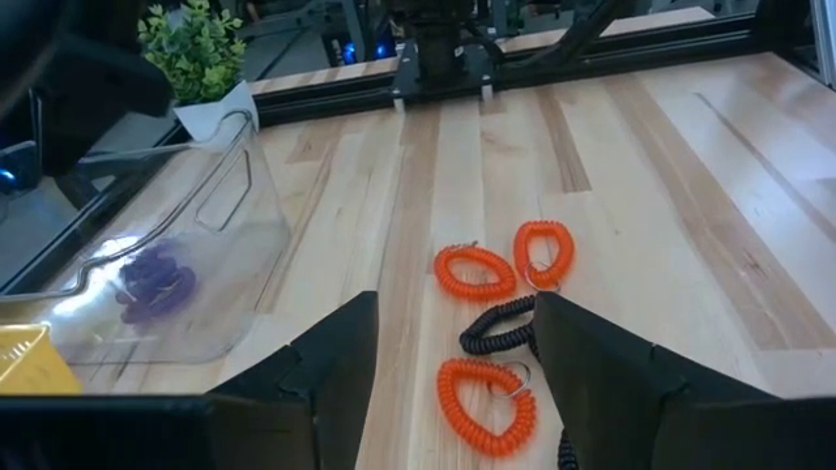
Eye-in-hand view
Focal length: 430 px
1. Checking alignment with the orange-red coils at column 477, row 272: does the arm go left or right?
Right
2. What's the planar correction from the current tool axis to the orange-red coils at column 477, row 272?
Right 3.0 cm and down 7.2 cm
